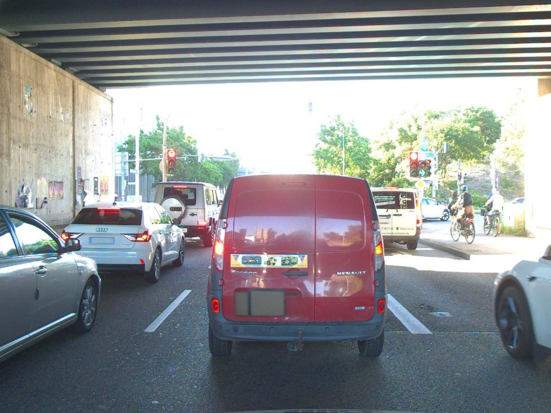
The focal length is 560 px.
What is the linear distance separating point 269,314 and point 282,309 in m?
0.13

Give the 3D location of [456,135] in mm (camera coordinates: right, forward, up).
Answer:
(22172, 67103, 8259)

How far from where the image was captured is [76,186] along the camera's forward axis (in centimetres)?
1674

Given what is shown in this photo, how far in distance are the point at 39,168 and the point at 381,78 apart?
10.9 meters

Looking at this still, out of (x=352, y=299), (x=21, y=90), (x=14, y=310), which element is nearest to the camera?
(x=14, y=310)

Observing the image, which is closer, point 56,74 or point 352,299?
point 352,299

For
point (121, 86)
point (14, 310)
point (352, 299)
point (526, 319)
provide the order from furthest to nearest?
point (121, 86)
point (526, 319)
point (352, 299)
point (14, 310)

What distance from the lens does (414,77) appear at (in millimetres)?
18315

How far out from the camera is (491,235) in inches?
789

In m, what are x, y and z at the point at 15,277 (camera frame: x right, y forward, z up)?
(-2.12, 4.65, -0.55)

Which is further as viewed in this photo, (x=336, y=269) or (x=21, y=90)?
(x=21, y=90)

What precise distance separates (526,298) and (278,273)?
2.48m

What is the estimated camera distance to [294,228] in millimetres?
5067

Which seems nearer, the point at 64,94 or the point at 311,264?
the point at 311,264

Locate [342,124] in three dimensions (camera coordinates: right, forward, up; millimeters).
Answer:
(8685, 71616, 10104)

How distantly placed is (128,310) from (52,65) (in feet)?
31.4

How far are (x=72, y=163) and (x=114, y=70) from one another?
3.27 m

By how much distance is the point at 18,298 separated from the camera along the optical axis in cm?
463

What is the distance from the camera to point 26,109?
1357 cm

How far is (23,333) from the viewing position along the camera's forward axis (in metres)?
4.94

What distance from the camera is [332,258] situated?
5036 millimetres

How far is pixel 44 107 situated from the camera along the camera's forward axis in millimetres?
14594

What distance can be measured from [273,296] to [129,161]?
61.1 metres
